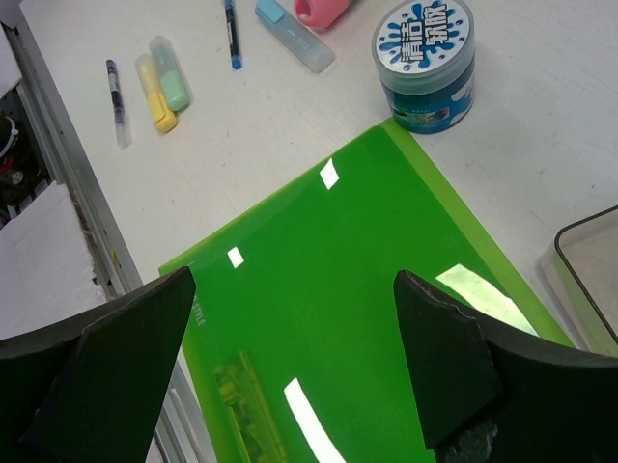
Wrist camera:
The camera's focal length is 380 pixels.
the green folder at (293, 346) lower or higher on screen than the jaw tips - Lower.
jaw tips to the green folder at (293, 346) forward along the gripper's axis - 3 cm.
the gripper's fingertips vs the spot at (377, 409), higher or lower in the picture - Higher.
